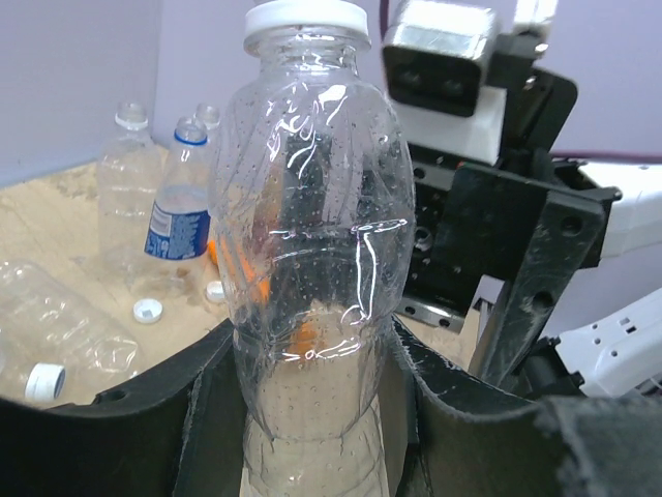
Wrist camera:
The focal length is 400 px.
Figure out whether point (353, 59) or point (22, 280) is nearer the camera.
Point (353, 59).
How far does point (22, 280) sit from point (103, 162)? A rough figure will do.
~141mm.
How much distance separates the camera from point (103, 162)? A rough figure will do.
~428mm.
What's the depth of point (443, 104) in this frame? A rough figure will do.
~172mm.
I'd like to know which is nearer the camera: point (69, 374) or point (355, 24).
Point (355, 24).
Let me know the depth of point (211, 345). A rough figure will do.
~107mm.
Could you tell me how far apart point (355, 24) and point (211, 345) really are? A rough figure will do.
~88mm.
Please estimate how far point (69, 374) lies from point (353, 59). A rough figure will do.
~379mm.
